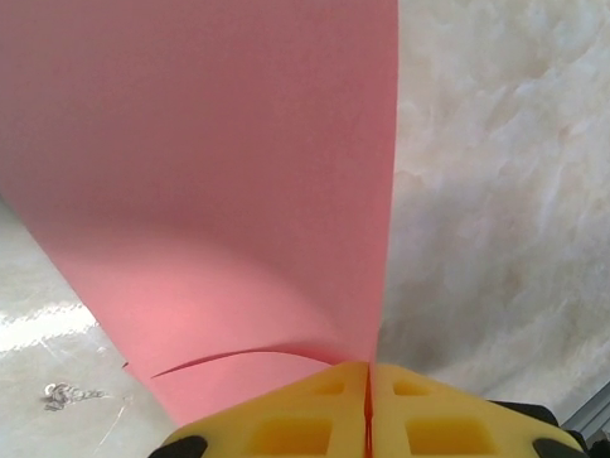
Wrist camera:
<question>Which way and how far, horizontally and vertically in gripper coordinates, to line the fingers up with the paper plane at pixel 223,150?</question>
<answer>3.8 centimetres left, 2.8 centimetres up</answer>
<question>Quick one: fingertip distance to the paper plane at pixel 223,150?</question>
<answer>~7.0 centimetres</answer>
